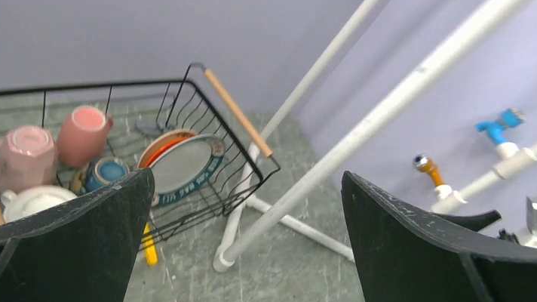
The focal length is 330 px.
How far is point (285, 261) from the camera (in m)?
0.753
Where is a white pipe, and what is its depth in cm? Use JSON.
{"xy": [424, 71], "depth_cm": 33.8}
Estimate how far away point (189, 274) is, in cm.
62.2
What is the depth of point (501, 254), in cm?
5.7
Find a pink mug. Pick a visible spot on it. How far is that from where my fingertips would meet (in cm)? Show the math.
Where the fingertips would meet: at (246, 177), depth ≈ 14.9 cm
Pink mug: at (86, 126), depth ≈ 57.2 cm
Forward = object depth - fingertip depth = 57.2 - 14.9 = 42.3 cm
Right of the fingertips ≈ -30.1 cm
Down from the fingertips ≈ -4.0 cm
Total distance = √(forward² + right² + down²) = √(42.3² + (-30.1)² + (-4.0)²) = 52.1 cm
